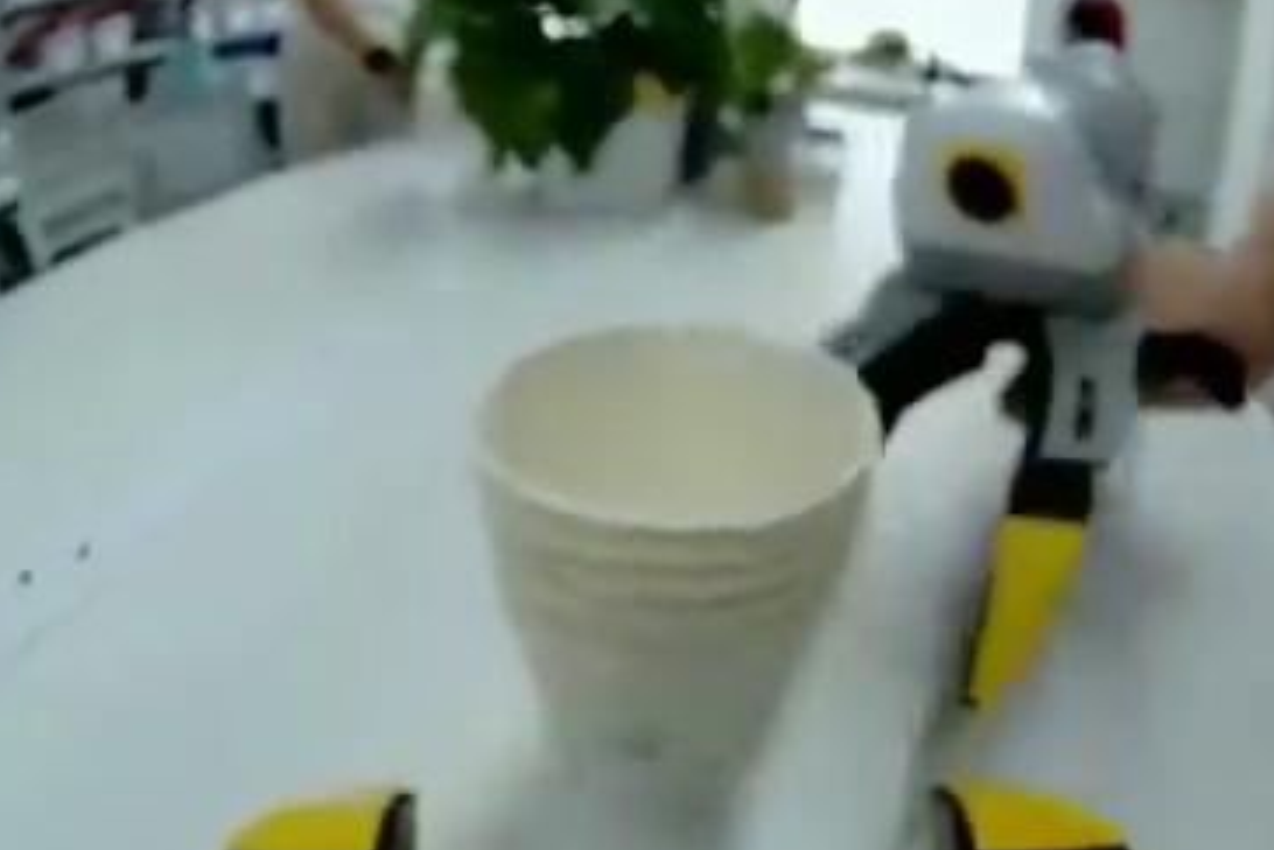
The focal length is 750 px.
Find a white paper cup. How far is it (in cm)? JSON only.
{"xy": [673, 477], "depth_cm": 16.1}
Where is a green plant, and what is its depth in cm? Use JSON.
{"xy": [565, 36], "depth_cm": 51.4}
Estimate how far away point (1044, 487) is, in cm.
18.0
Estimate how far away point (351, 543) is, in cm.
27.1
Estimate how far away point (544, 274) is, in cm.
52.1
